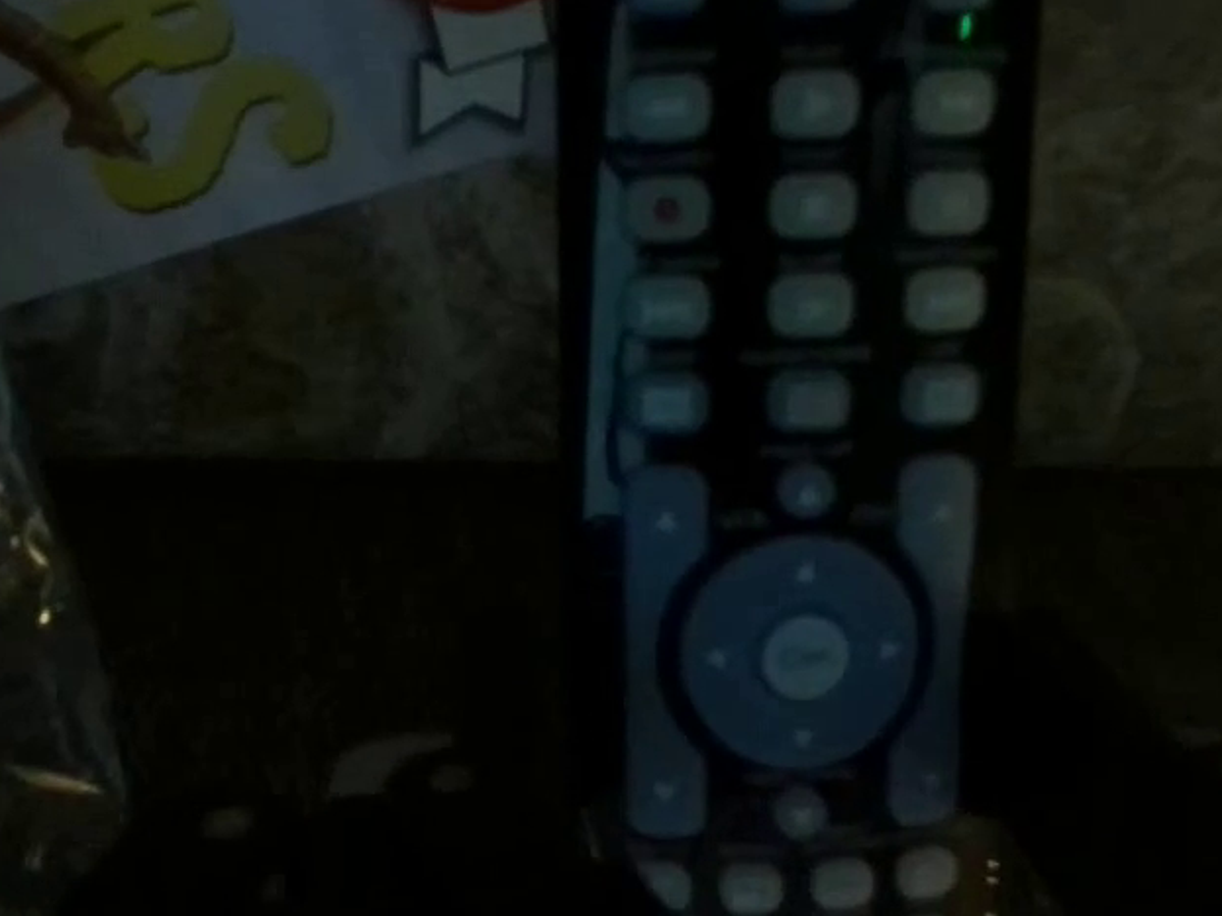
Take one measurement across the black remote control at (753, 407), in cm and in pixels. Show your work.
True size ≈ 4.5 cm
Endpoints: (577, 407), (1013, 407)
Size in pixels = 1013 − 577 = 436 px
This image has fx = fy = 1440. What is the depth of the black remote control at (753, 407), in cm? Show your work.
Depth = focal length × true size / size in pixels = 1440 × 4.5 / 436 = 14.9 cm
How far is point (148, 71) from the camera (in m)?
0.186
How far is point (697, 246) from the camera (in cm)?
14.2
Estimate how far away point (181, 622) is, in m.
0.231
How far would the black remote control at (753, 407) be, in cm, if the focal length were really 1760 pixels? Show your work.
Depth = focal length × true size / size in pixels = 1760 × 4.5 / 436 = 18.2 cm
